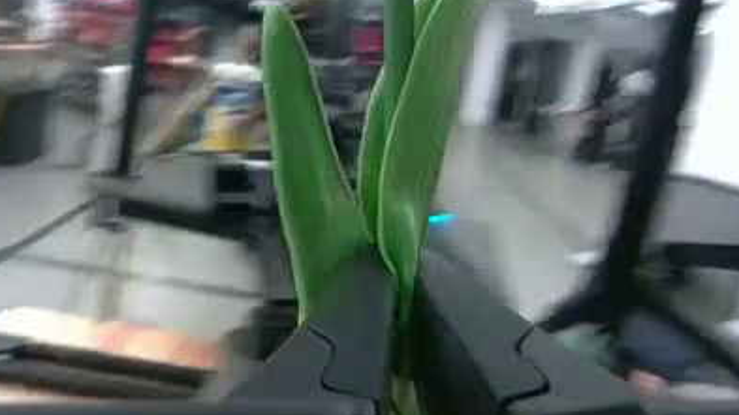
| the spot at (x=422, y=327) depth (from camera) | 89 mm |
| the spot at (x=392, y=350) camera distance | 78 mm |
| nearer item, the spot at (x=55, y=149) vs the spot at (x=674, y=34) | The spot at (x=674, y=34) |
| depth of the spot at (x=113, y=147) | 1035 mm |
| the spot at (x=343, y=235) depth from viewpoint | 102 mm |
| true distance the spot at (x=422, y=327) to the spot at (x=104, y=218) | 1120 mm |
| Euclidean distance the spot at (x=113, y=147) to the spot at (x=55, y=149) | 4089 mm |
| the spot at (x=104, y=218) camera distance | 1095 mm |
